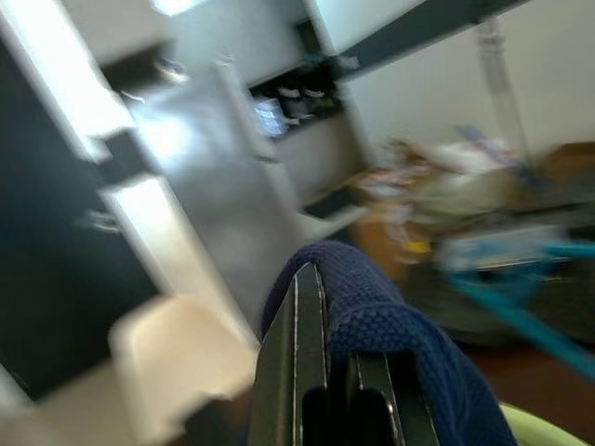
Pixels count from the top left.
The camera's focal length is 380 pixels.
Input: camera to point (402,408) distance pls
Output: approximately 66 mm
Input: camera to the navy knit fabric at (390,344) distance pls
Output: approximately 71 mm
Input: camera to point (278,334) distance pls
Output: approximately 78 mm
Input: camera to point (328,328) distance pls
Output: approximately 78 mm
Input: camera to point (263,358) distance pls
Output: approximately 76 mm
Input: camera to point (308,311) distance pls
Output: approximately 81 mm
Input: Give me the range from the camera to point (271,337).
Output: approximately 79 mm
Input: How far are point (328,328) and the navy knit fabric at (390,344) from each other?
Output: approximately 13 mm
